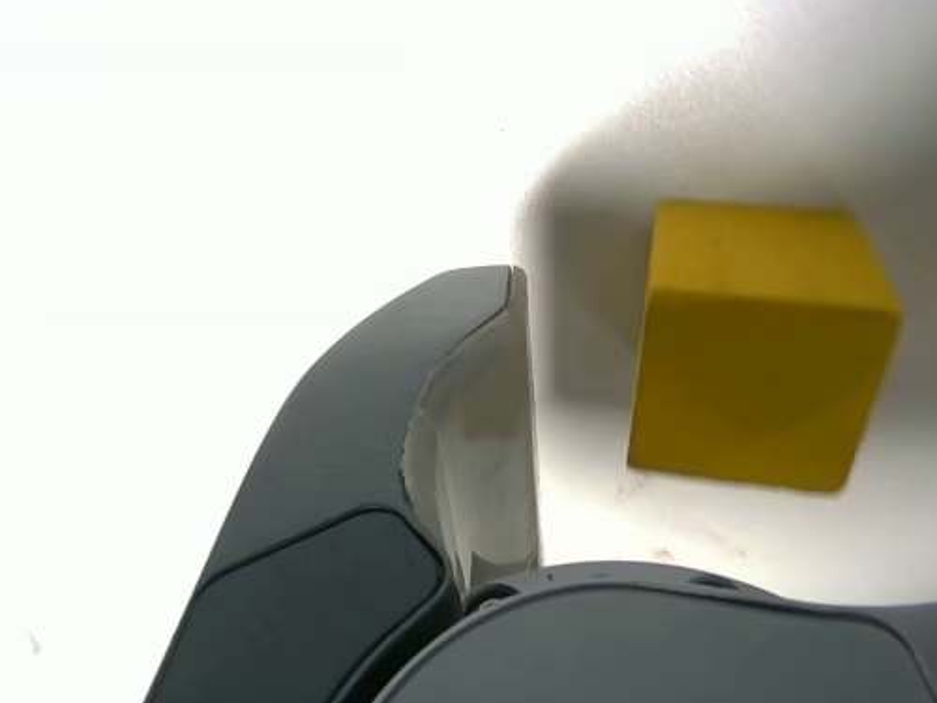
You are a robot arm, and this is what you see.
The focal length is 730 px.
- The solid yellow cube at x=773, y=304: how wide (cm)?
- approx. 4.0 centimetres
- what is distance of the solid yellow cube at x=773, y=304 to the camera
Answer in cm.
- approx. 11.8 centimetres
